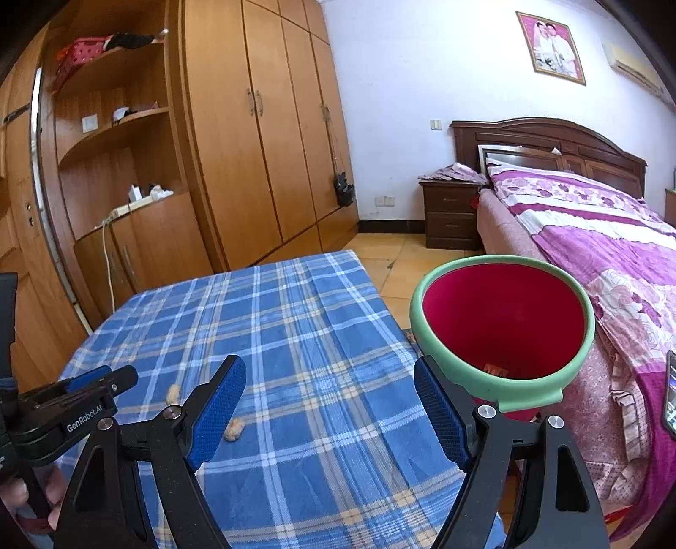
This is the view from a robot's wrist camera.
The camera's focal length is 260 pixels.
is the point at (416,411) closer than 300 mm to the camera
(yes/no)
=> yes
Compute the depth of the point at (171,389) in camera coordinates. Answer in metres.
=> 0.25 m
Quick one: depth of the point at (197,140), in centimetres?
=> 77 cm
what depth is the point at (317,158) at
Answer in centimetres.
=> 158 cm
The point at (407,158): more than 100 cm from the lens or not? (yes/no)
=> yes
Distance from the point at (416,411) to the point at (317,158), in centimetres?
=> 170 cm
